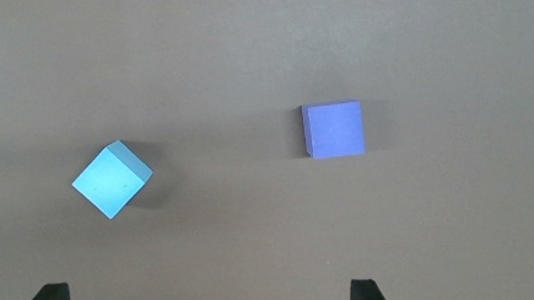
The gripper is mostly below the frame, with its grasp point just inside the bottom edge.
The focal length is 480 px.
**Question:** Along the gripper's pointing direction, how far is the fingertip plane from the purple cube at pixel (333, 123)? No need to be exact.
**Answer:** 37 centimeters.

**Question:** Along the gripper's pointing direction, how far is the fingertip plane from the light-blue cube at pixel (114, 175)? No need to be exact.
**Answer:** 37 centimeters.

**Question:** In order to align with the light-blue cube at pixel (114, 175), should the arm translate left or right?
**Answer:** Left.

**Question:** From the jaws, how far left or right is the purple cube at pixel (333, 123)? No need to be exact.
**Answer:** 12 centimeters right.

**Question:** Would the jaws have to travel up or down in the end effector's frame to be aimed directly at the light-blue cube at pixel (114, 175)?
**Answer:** Down.

